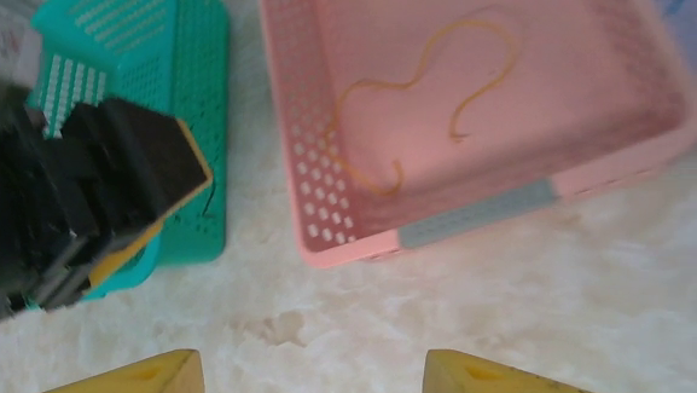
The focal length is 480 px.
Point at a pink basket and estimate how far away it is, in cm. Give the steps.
Location: (591, 113)
Endpoints: (274, 88), (661, 24)
Span in pixels = sqrt((661 - 274)^2 + (88 - 24)^2) = 392 px
Real span: about 22.2 cm
Distance = focal length * real span / span in pixels = 480 * 22.2 / 392 = 27.2 cm
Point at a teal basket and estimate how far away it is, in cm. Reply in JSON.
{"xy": [134, 32], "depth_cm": 56.5}
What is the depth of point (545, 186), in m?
0.220
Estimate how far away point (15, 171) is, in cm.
18.1
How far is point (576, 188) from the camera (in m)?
0.213
